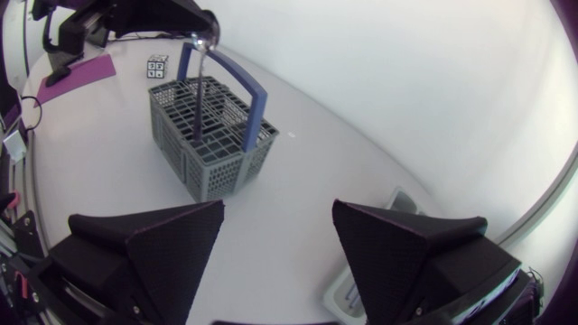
1. Say how far point (x=291, y=186) is from point (x=189, y=198). Report lengths in centimeters. Just the number.
20.9
2. How far is it from point (x=219, y=291) over to point (x=154, y=96)? Report lengths in centimeters. Just the number.
33.2
3. How far off is point (x=219, y=291) from whoever took this picture? Report lengths in centimeters. Just the number.
23.7
4. For my depth test, please say which of point (x=386, y=213) and point (x=439, y=142) is the farther object.
point (x=439, y=142)
5. How distant is point (x=439, y=142) from point (x=428, y=71)? Report lengths in centimeters. Just the number.
24.5
6. which of point (x=189, y=198) and point (x=428, y=71) does the camera see from farther away
point (x=428, y=71)
7. distance camera point (x=154, y=96)
Report lengths in centimeters. Just the number.
30.1
8. Can you tell how far point (x=291, y=186) is from the camera? Report lengths in centimeters. Just the number.
43.0
